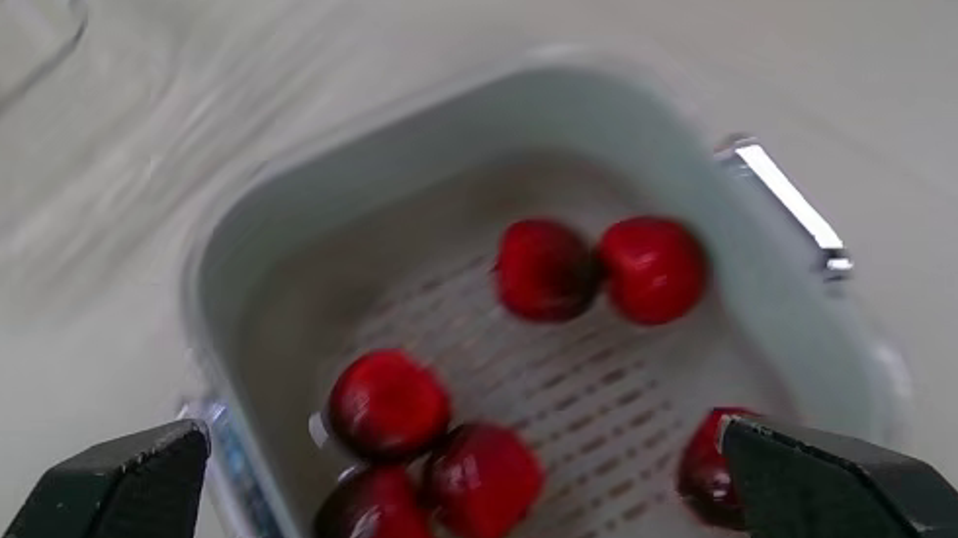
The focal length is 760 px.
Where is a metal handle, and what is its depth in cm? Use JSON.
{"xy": [255, 535], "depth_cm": 17.0}
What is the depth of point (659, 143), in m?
0.211
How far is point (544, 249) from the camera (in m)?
0.208
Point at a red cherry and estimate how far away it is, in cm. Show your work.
Location: (650, 257)
Opposite edges: (643, 217), (666, 322)
Size in pixels = sqrt((666 - 643)**2 + (322 - 217)**2) = 107 px
Actual size ~ 3.0 cm
Distance = focal length * actual size / size in pixels = 760 * 3.0 / 107 = 21.3 cm
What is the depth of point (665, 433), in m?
0.222
